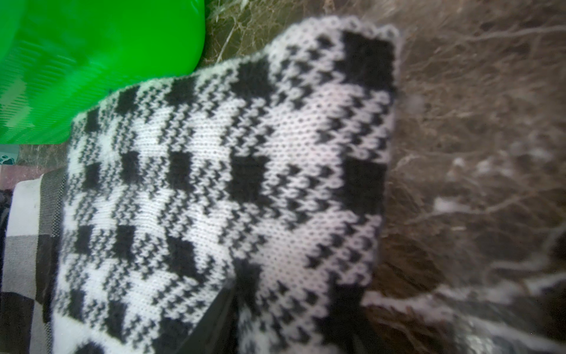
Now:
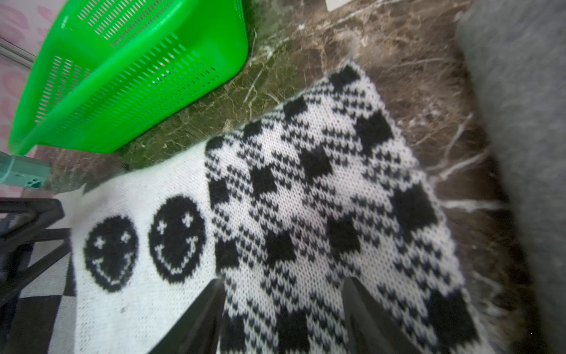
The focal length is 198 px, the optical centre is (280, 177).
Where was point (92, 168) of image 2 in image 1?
[53, 151]
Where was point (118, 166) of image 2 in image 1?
hidden
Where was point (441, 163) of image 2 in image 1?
[532, 261]
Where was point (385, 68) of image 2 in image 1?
[445, 43]
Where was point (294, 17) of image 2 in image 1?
out of view
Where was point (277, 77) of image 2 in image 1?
[254, 45]
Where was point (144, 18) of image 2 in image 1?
out of view
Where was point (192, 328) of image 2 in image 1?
on the gripper
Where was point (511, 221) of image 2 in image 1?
out of view
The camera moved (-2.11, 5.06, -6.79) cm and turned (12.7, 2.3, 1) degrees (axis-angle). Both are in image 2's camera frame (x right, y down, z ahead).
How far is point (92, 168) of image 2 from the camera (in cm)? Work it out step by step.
Same point in image 1: (53, 151)
Lens distortion: small
With the camera's turn undone = (53, 151) rotated by (-12.7, -2.3, -1) degrees = (34, 199)
Shift in x = 34 − 92 = -58 px
Pixels from centre = 34 − 280 = -246 px
Depth = (focal length × move right − pixels from centre × move ahead) / shift = (198 × (-2.11) − (-246) × (-6.79)) / (-58) = (-417.78 − 1670.34) / (-58) = -2088.12 / (-58) = 36.0 cm
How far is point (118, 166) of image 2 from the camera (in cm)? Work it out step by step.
Same point in image 1: hidden, so can't triangulate
Estimated depth ≈ 32.0 cm
